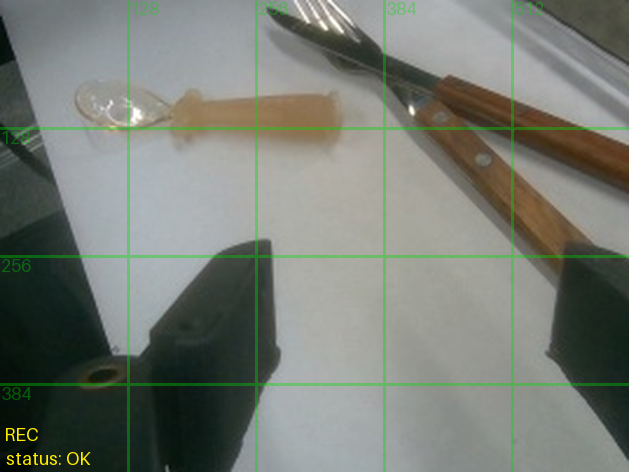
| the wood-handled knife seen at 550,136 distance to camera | 18.7 centimeters |
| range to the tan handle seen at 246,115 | 23.1 centimeters |
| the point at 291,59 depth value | 25.9 centimeters |
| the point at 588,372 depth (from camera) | 8.4 centimeters |
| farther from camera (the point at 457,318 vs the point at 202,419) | the point at 457,318 |
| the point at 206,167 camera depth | 23.6 centimeters |
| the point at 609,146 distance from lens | 17.7 centimeters |
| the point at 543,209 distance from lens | 17.3 centimeters |
